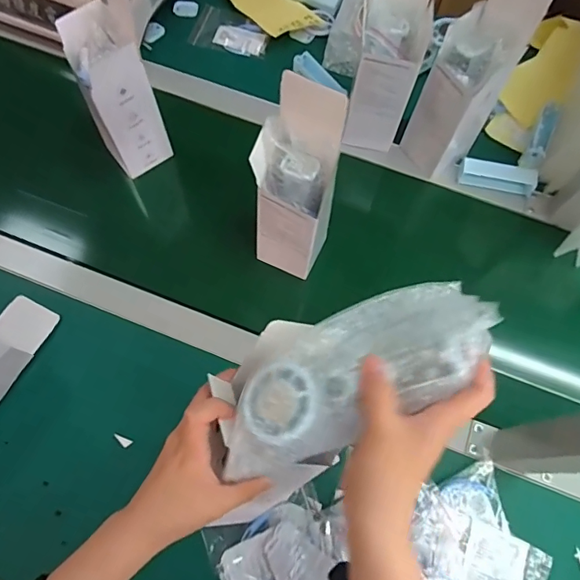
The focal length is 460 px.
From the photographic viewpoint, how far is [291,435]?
316 mm

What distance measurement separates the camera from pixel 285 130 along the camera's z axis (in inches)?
18.34

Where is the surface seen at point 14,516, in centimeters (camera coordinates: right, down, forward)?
(-29.5, 24.2, 49.4)

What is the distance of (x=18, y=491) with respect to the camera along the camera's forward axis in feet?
1.641

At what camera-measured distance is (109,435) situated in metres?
0.521

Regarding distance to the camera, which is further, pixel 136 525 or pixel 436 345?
pixel 136 525

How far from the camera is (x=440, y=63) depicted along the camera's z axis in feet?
1.784

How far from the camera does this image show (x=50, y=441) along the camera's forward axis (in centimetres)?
51.9

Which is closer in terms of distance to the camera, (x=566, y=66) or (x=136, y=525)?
(x=136, y=525)

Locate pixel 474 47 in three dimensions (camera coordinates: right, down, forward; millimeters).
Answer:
(212, -280, 532)

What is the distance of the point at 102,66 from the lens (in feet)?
1.606

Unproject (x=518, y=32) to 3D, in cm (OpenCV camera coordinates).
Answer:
(24.6, -27.6, 49.6)

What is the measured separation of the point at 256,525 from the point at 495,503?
0.264 metres

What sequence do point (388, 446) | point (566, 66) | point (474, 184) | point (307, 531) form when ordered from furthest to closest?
1. point (566, 66)
2. point (474, 184)
3. point (307, 531)
4. point (388, 446)

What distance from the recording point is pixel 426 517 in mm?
466

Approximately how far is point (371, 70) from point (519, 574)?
58.4 centimetres

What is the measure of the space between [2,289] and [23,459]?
206 mm

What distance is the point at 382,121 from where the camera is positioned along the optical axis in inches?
24.76

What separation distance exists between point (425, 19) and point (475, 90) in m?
0.100

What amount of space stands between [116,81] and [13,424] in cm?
40.2

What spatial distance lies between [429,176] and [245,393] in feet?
1.507

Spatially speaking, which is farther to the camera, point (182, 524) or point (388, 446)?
point (182, 524)

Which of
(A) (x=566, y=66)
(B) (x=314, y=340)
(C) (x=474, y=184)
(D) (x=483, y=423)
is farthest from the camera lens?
(A) (x=566, y=66)
